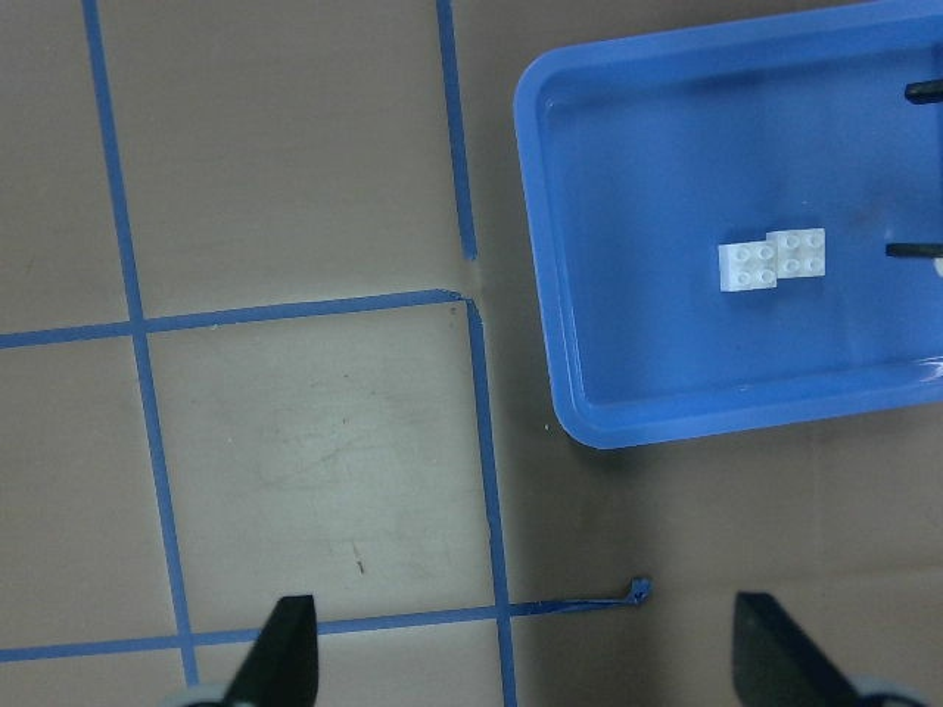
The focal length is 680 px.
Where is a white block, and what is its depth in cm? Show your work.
Pixel: (747, 264)
Edges: (746, 243), (749, 289)
Apparent span = sqrt((749 - 746)^2 + (289 - 243)^2) = 46 px
Actual span: about 3.1 cm
Distance = focal length * actual span / apparent span = 680 * 3.1 / 46 = 45.8 cm
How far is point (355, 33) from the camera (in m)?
0.465
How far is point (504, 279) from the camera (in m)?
0.484
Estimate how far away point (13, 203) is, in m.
0.478
